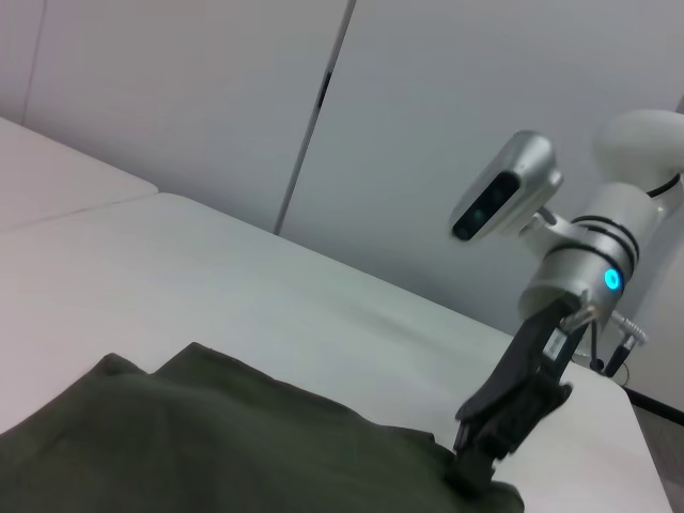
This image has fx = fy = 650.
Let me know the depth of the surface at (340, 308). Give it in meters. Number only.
0.662
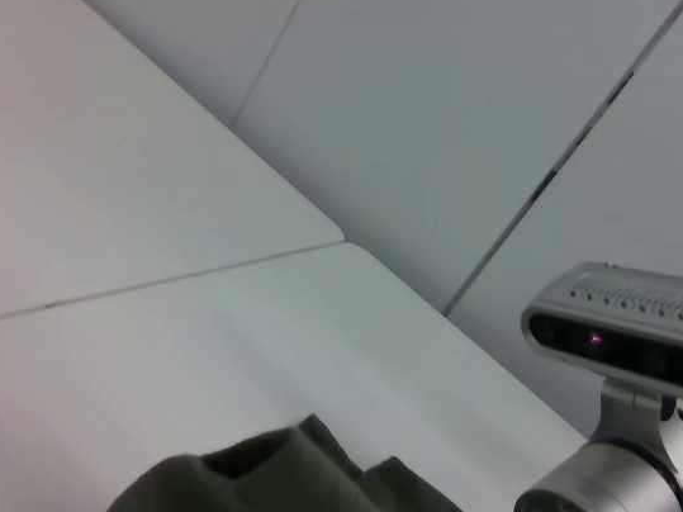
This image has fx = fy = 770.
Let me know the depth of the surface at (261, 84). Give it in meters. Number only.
1.050
